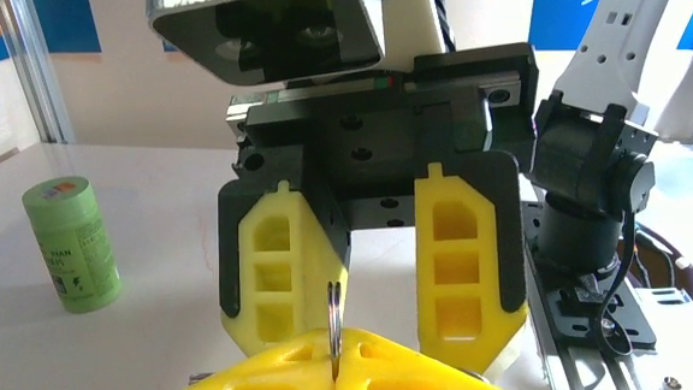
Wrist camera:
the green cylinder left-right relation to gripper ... left
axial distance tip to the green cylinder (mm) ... 242
